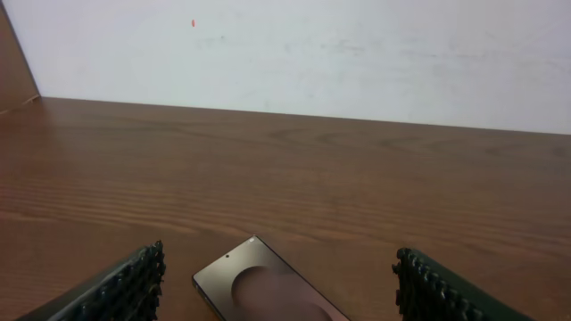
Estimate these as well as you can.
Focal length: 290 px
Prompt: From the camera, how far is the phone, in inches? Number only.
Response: 10.1

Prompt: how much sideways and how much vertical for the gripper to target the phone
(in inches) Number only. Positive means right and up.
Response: -1.2, -5.6

